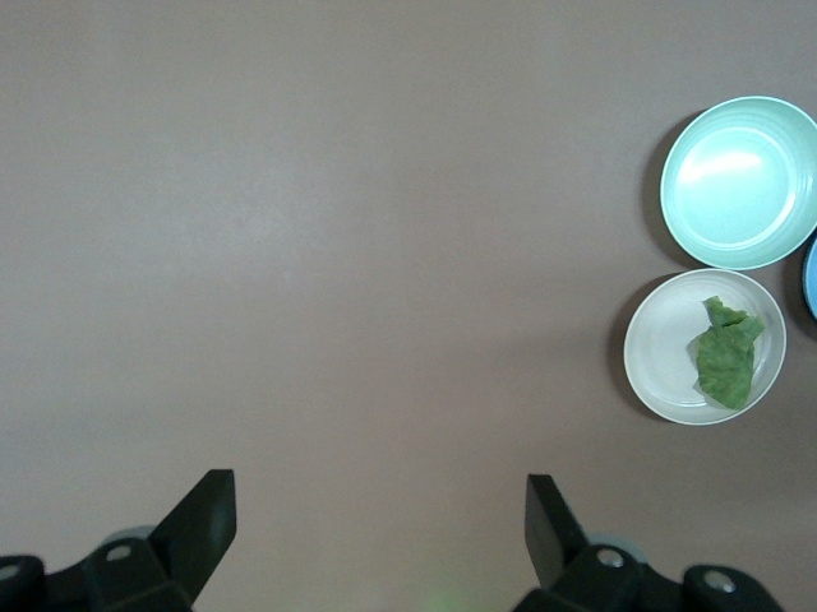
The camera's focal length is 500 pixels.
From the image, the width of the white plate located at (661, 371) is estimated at 0.196 meters.
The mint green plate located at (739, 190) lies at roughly 0.595 meters from the camera.
